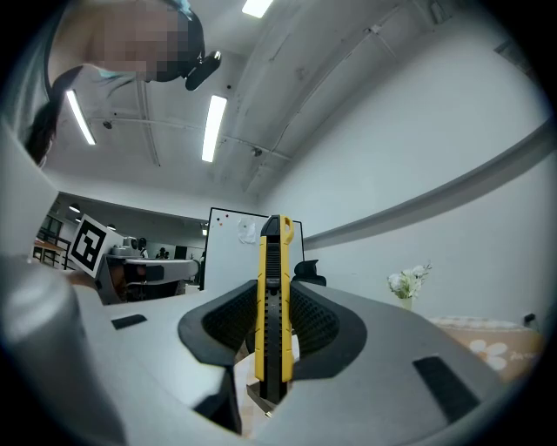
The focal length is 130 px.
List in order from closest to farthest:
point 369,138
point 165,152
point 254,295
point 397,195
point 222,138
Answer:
point 254,295, point 397,195, point 369,138, point 222,138, point 165,152

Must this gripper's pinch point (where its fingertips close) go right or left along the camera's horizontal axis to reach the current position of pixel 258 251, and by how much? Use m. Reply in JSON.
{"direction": "left", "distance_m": 0.191}

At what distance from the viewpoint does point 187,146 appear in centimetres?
230.8

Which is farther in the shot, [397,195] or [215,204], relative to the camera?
[215,204]

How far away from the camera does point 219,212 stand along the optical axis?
1.369 metres

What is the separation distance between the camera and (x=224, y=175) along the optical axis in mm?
3210

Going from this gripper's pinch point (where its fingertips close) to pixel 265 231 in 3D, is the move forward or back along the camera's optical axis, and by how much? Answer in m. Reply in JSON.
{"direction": "forward", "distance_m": 0.018}

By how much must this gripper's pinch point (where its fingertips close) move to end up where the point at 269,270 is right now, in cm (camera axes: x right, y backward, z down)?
(0.1, -0.2, -0.8)

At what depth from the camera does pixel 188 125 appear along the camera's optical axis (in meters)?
1.886

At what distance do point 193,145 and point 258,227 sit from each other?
2.401 m

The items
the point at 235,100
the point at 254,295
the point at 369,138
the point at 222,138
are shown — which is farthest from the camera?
the point at 222,138

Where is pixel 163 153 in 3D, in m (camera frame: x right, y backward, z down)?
(-2.680, -2.337, -1.535)

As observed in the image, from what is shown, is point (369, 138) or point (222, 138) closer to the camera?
point (369, 138)

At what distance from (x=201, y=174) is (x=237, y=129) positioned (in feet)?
6.041

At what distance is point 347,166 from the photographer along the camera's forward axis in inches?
50.96

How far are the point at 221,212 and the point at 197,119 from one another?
197.7cm

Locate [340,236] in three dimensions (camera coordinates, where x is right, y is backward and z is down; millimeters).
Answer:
(753, -1440, 210)

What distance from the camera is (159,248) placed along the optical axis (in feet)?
12.884

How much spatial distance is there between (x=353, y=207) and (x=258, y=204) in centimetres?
276.8

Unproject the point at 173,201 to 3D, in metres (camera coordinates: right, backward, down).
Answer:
(-2.450, -2.647, -0.404)

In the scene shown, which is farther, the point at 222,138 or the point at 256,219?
the point at 222,138

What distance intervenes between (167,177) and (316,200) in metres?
3.560

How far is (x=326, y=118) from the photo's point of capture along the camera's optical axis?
1645mm

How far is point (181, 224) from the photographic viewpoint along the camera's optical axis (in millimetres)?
4626

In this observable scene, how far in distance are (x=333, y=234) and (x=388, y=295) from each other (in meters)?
0.883

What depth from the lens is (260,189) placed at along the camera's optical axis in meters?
3.556

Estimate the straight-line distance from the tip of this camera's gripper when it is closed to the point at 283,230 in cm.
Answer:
4.7
